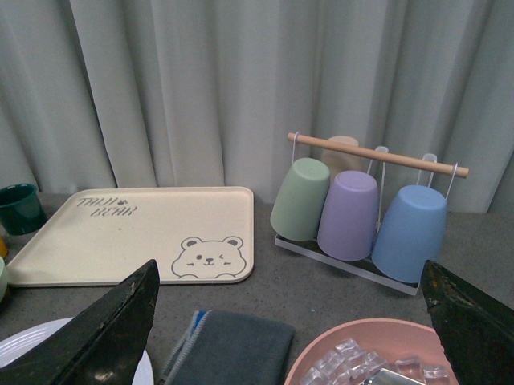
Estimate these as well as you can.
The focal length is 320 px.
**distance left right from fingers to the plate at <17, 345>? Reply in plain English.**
Approximately 277 millimeters left.

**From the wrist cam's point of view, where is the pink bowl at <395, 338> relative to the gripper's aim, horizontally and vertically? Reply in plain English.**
Roughly 122 millimeters right and 197 millimeters down.

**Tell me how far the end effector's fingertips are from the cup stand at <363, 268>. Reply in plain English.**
I estimate 410 millimeters.

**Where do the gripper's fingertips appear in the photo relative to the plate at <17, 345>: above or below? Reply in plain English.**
The gripper's fingertips appear above the plate at <17, 345> in the photo.

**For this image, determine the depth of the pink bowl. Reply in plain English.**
Its depth is about 300 millimeters.

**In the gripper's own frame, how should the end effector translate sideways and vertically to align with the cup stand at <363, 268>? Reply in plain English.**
Shift 148 millimeters right and 259 millimeters down.

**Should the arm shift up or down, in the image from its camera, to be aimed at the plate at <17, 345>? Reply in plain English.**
Move the hand down.

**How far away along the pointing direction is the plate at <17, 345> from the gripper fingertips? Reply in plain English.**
Estimated 146 millimeters.

